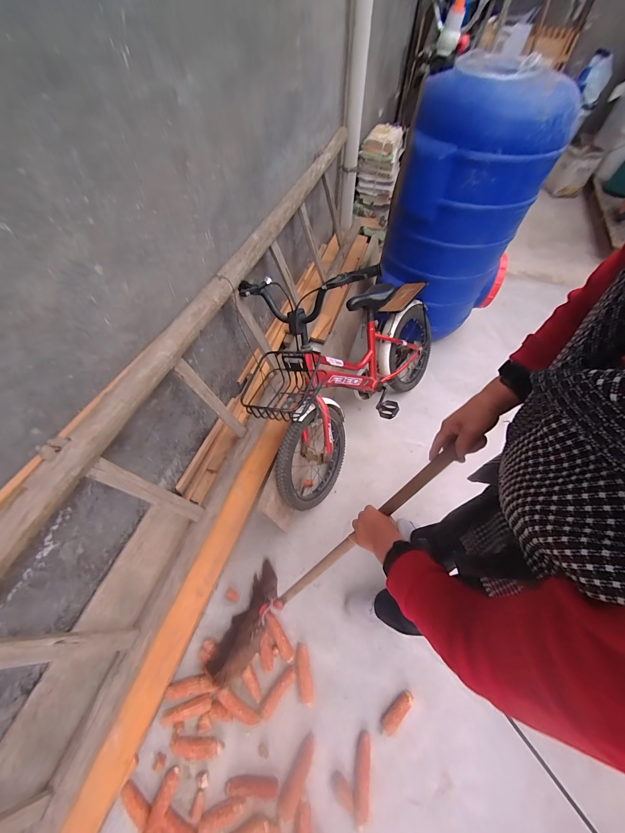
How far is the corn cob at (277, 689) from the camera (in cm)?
88.7
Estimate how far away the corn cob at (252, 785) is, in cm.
77.6
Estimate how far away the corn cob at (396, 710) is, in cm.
84.8
